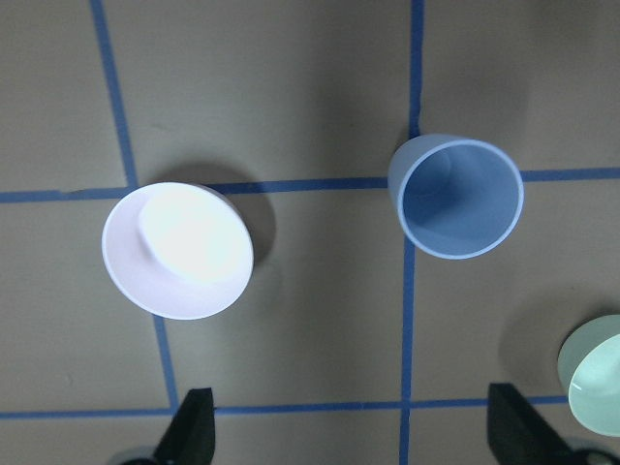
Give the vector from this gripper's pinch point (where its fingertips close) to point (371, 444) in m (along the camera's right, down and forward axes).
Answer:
(0.052, 0.179, 0.339)

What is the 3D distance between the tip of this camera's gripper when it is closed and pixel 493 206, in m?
0.211

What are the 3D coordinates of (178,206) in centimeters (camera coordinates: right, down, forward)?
(-12.3, -2.3, 40.7)

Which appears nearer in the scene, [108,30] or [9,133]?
[108,30]

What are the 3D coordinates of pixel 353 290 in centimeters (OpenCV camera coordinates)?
(3.8, 5.7, 43.5)

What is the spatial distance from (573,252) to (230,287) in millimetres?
323

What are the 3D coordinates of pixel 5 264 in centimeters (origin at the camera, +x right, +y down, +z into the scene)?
(-29.7, 3.2, 42.8)

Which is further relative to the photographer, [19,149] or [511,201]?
[19,149]

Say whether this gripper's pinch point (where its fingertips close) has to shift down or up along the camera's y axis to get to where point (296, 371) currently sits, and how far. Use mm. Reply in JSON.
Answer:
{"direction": "down", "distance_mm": 87}

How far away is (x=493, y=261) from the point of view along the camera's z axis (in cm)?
42.4

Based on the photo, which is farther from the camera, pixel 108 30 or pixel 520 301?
pixel 520 301

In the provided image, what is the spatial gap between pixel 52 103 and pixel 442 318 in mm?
405

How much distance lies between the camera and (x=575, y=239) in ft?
1.367

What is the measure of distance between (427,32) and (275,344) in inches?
12.57

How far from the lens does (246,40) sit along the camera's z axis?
36.1 cm

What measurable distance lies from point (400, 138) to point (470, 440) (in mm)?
345

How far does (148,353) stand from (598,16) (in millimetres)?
506

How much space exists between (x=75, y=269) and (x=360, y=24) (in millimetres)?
343

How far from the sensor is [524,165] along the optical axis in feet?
1.292

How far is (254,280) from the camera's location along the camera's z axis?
0.433 meters

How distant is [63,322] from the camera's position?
0.449 metres

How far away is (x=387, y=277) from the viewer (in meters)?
0.430

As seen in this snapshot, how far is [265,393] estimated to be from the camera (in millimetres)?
477

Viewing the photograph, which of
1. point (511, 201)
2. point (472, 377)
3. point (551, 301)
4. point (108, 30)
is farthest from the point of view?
point (472, 377)

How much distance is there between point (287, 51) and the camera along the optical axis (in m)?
0.364

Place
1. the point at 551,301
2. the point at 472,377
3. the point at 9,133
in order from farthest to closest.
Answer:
the point at 472,377, the point at 551,301, the point at 9,133

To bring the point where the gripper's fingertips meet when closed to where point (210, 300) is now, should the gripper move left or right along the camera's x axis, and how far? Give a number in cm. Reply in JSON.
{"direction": "left", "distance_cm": 10.4}
